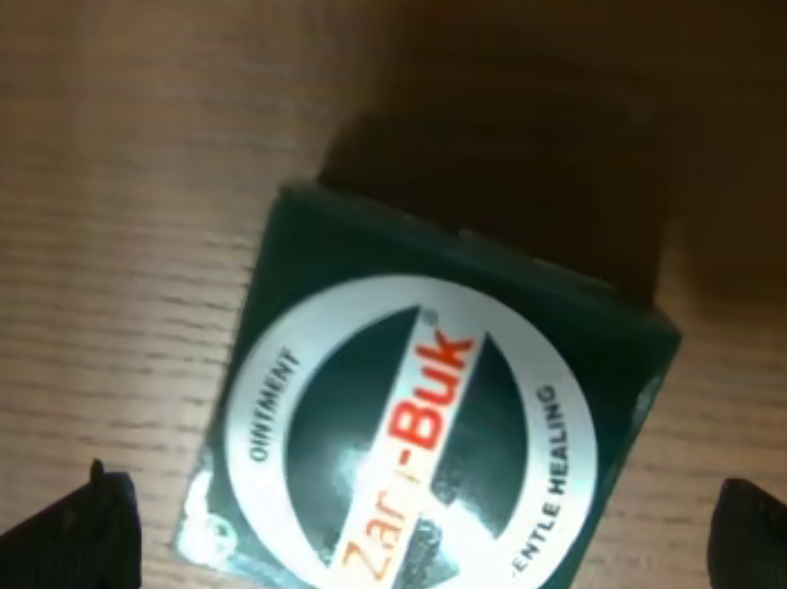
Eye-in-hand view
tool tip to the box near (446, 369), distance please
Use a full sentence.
The gap from the gripper tips to the box near (446, 369) is around 2.2 cm.

